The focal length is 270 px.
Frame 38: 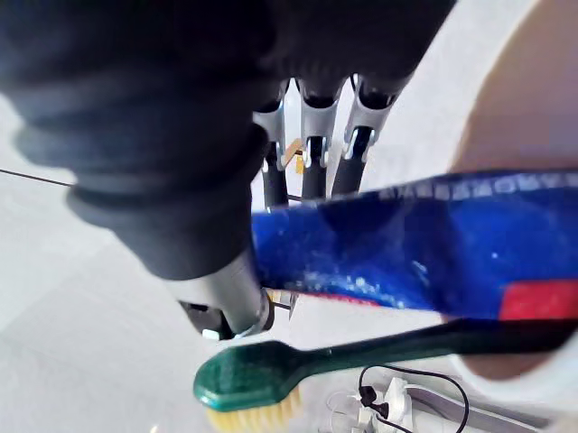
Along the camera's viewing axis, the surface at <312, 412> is 883 millimetres out.
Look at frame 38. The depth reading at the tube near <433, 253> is 91 millimetres.
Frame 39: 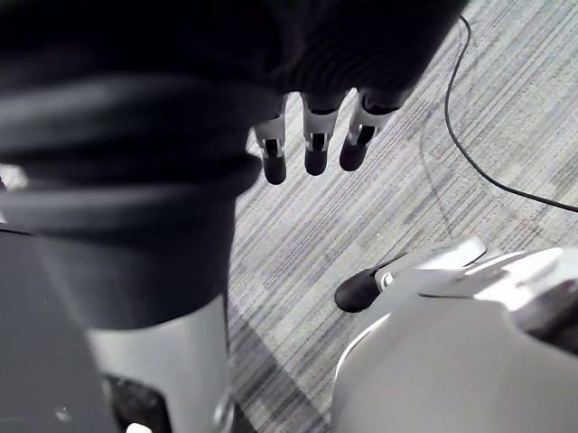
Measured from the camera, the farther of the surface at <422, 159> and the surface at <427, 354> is the surface at <422, 159>.
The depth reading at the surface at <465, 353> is 113 millimetres.
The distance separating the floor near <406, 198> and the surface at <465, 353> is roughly 517 millimetres.
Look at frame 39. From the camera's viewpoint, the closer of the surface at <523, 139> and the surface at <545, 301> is the surface at <545, 301>.
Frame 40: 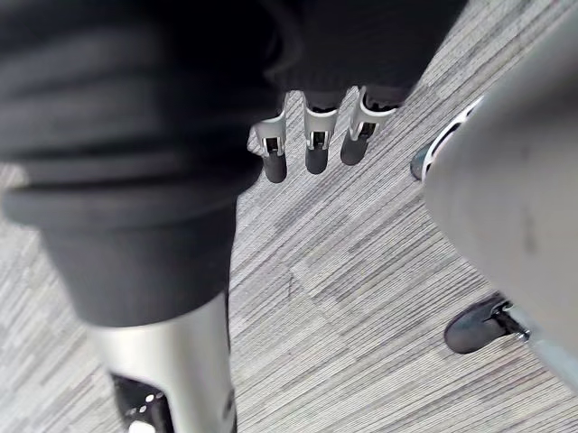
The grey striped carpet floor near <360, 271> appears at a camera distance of 611 millimetres.
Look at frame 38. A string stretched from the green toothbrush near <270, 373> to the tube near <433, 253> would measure 65 millimetres.
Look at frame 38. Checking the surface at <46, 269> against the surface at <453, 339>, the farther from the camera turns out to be the surface at <46, 269>.
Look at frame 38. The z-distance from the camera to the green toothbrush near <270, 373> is 82 millimetres.
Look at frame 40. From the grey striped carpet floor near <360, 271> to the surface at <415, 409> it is 358 millimetres.
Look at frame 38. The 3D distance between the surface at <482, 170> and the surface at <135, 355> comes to 1105 millimetres.
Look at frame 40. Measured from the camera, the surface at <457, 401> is 616 millimetres away.
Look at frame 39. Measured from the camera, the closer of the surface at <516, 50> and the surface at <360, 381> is the surface at <360, 381>.
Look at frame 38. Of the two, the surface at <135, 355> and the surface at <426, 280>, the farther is the surface at <135, 355>.
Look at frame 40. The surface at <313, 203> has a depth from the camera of 609 millimetres.
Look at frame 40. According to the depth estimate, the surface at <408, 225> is 565 millimetres from the camera.
